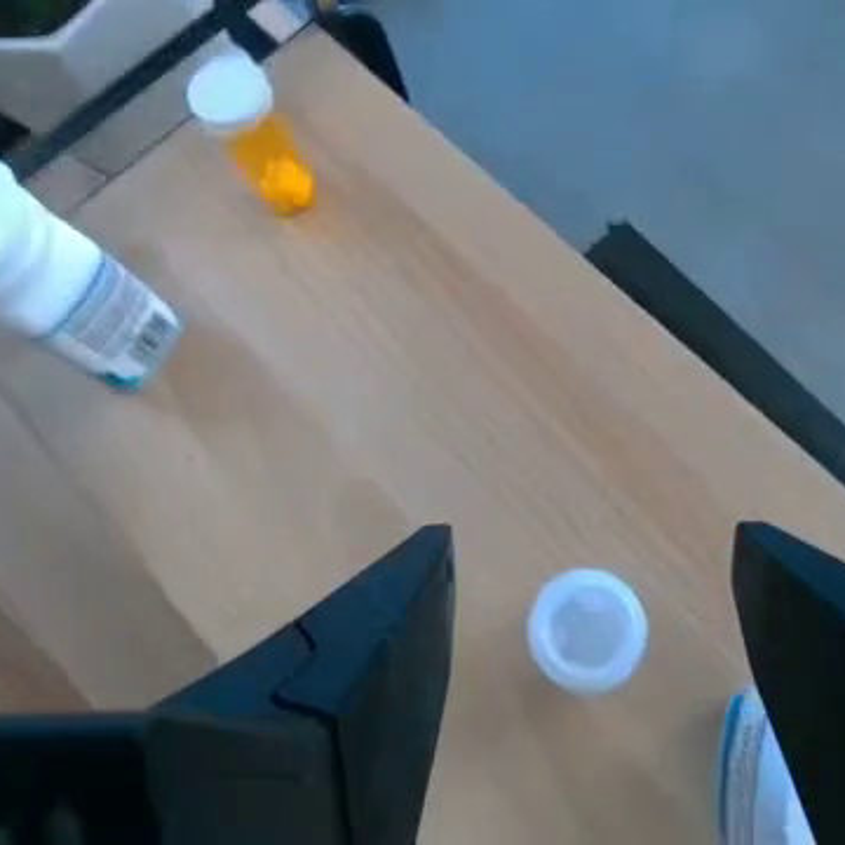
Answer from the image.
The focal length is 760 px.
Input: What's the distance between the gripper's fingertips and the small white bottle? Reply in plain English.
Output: About 9.4 cm straight-line.
